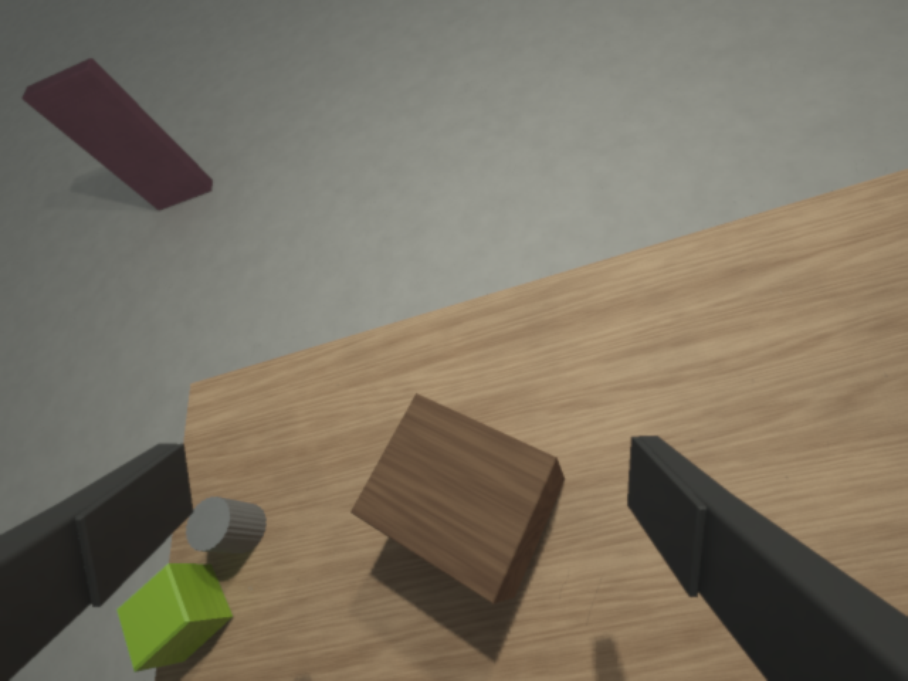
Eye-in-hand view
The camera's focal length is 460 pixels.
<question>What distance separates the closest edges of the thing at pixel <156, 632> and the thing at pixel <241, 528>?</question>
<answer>0.4 in</answer>
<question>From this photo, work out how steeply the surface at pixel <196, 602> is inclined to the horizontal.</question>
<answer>90 degrees</answer>
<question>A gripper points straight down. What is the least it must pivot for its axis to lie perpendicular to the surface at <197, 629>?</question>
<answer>90 degrees</answer>
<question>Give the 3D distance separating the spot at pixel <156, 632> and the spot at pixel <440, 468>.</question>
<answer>5.6 in</answer>
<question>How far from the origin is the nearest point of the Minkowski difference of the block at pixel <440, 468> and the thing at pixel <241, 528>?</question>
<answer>2.7 in</answer>
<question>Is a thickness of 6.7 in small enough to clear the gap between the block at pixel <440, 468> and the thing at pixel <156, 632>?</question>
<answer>no</answer>
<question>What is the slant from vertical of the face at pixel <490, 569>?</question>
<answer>90 degrees</answer>
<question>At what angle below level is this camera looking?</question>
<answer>59 degrees</answer>
